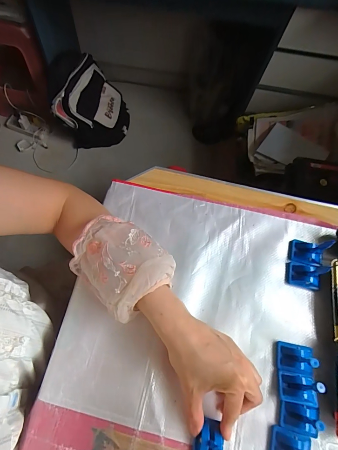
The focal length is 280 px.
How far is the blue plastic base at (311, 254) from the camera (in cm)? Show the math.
Opposite edges: (289, 243), (335, 243)
Physical span ~ 6.6 cm
Span in pixels = 335 - 289 = 46 px
Distance = focal length * physical span / span in pixels = 280 * 6.6 / 46 = 40.2 cm
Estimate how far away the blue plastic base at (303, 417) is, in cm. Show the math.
Opposite edges: (278, 415), (324, 425)
Physical span ~ 5.3 cm
Span in pixels = sqrt((324 - 278)**2 + (425 - 415)**2) = 47 px
Distance = focal length * physical span / span in pixels = 280 * 5.3 / 47 = 31.6 cm
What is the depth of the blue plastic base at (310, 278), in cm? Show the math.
Opposite edges: (285, 265), (330, 270)
Physical span ~ 6.2 cm
Span in pixels = sqrt((330 - 285)**2 + (270 - 265)**2) = 45 px
Distance = focal length * physical span / span in pixels = 280 * 6.2 / 45 = 38.6 cm
